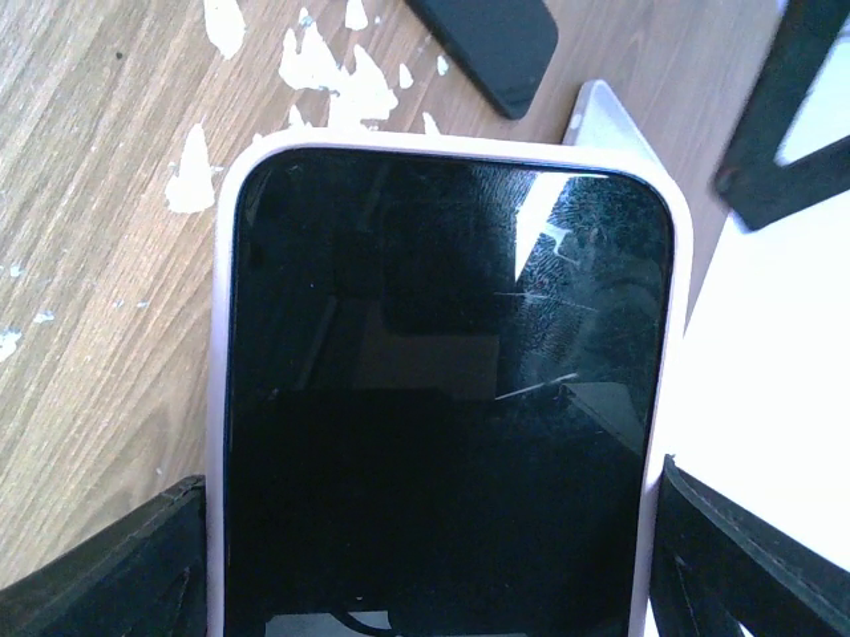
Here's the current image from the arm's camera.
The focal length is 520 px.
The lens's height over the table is 22.0 centimetres.
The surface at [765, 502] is 11.6 centimetres above the table.
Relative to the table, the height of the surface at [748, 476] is 9.6 centimetres.
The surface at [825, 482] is 15.5 centimetres above the table.
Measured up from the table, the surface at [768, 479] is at 11.3 centimetres.
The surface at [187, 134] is 0.0 centimetres above the table.
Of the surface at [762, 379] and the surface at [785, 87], the surface at [762, 379] is lower.
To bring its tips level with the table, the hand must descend 15.9 centimetres.
